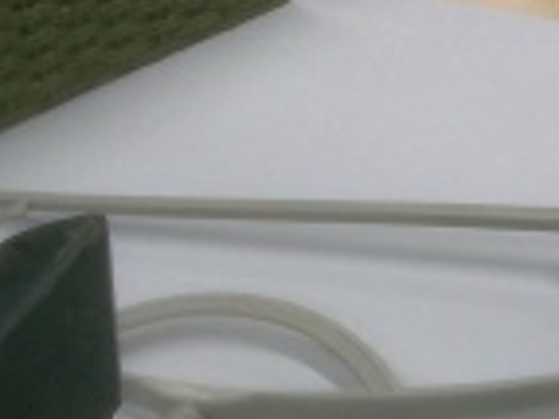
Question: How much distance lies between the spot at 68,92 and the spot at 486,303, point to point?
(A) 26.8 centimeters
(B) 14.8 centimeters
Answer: A

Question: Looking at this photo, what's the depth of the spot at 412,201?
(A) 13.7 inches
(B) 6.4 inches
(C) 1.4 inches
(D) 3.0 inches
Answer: A

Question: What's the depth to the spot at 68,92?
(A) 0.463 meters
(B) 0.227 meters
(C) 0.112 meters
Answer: A

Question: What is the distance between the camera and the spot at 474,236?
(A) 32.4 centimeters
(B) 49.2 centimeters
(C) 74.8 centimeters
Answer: A

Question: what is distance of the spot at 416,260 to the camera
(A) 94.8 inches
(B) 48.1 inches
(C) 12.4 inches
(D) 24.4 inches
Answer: C

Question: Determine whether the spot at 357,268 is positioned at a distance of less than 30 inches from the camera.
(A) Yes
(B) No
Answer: A

